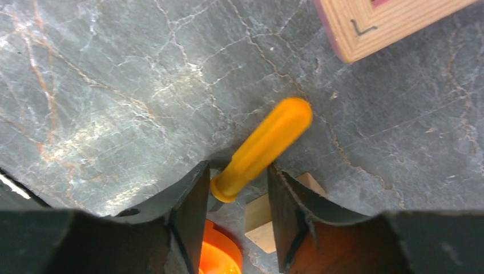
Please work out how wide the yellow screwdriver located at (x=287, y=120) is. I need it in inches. 0.7 inches or so.
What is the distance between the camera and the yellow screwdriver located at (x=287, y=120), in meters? The depth is 0.118 meters.
